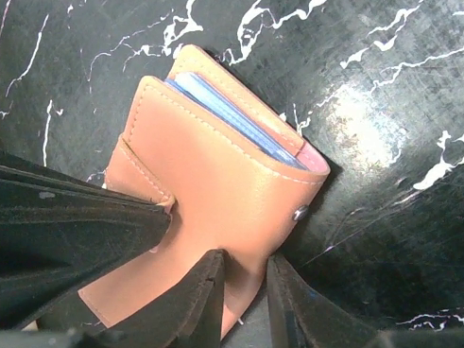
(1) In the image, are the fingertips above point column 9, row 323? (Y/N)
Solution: Y.
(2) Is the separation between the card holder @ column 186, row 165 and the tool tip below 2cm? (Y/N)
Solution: N.
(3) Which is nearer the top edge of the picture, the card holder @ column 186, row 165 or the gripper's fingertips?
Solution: The card holder @ column 186, row 165.
